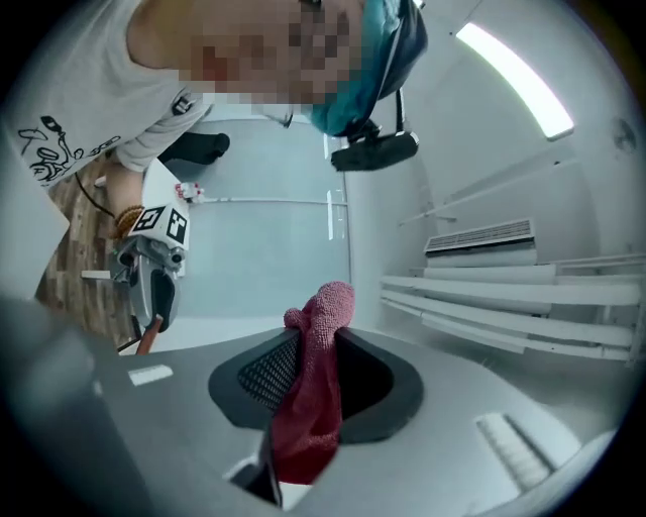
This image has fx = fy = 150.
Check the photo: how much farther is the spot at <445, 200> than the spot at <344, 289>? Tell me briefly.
by 4.1 feet
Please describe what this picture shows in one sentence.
A gripper holds a dark pink cloth in a pale room, while someone in a white printed T-shirt and a teal cap with a headset stands nearby with another gripper device.
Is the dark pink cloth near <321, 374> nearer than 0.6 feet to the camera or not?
yes
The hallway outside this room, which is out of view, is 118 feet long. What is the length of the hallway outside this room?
The hallway is 118 feet long.
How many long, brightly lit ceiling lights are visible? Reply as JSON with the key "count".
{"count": 1}
